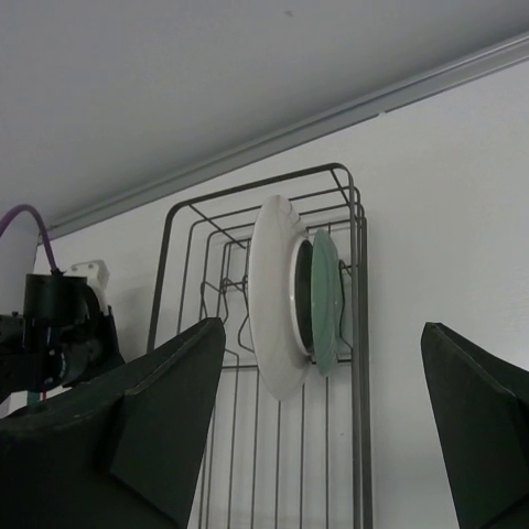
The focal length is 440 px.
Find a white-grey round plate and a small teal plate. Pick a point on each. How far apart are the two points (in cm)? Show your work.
White-grey round plate: pixel (276, 298), depth ≈ 36.4 cm
Small teal plate: pixel (326, 300), depth ≈ 39.2 cm
Difference in the image plane ≈ 4.3 cm
Depth difference = 39.2 - 36.4 = 2.8 cm
Total distance = √(difference in the image plane² + depth difference²) = √(4.3² + 2.8²) = 5.1 cm
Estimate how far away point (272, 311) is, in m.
0.359
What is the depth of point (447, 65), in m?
0.570
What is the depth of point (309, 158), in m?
0.620
